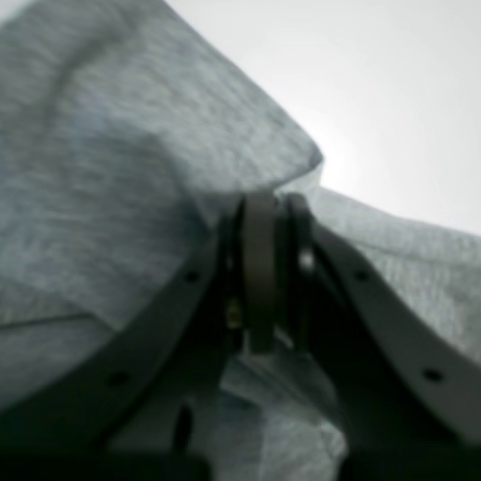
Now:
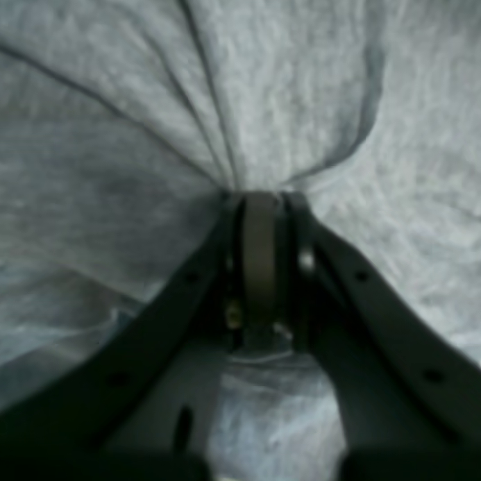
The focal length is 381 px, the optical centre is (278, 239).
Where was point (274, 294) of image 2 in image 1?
on the gripper
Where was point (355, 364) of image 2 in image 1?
on the gripper
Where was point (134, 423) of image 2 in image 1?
on the gripper
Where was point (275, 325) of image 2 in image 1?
on the gripper
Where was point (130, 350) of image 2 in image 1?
on the gripper
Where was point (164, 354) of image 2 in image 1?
on the gripper
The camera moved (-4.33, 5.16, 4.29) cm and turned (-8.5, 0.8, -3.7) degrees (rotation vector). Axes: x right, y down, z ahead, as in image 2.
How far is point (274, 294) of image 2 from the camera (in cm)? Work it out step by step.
In image 1: it moves with the camera, so can't triangulate
Estimated depth ≈ 9.6 cm
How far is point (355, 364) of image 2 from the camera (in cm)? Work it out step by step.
In image 1: it moves with the camera, so can't triangulate
Estimated depth ≈ 7.6 cm
